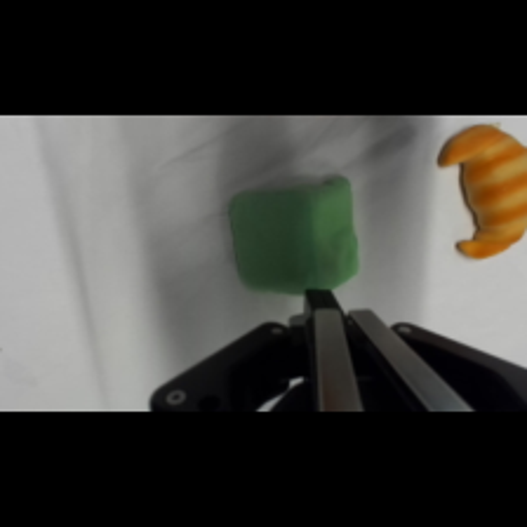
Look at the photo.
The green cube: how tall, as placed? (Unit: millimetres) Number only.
41
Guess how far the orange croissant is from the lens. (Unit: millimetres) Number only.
222
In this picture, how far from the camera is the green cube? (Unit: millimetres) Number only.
202
